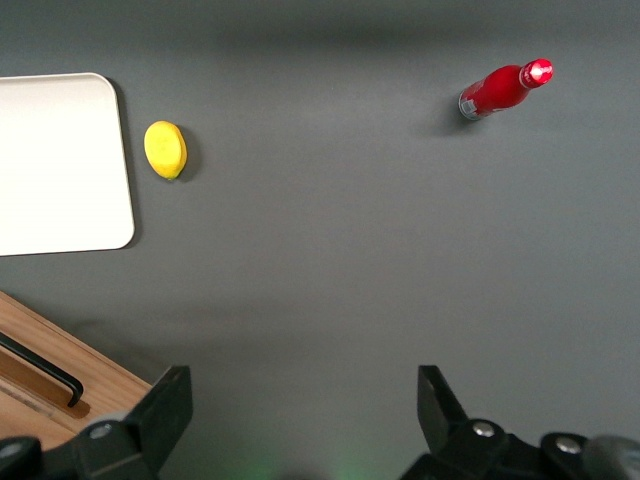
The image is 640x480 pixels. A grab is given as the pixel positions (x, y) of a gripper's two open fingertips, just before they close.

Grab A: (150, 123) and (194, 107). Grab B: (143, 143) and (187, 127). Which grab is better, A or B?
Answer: B

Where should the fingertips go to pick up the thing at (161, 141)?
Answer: [[142, 142], [195, 159]]

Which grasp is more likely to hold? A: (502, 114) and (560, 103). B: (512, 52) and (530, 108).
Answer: B

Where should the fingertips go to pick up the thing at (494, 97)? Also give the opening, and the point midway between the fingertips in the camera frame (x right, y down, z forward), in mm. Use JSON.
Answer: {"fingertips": [[514, 60], [529, 101]], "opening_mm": 50, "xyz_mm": [228, -184, 442]}

